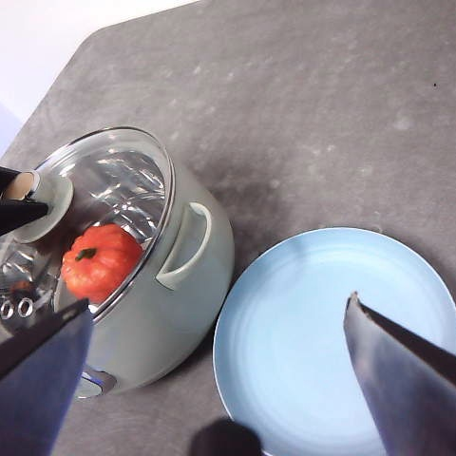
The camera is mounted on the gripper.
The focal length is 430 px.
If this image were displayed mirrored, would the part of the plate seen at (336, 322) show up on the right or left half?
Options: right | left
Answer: left
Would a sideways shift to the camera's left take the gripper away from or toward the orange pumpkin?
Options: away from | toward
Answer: toward
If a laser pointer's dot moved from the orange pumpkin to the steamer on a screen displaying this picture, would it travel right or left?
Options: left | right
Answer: right
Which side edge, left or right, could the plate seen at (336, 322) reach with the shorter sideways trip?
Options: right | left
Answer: right
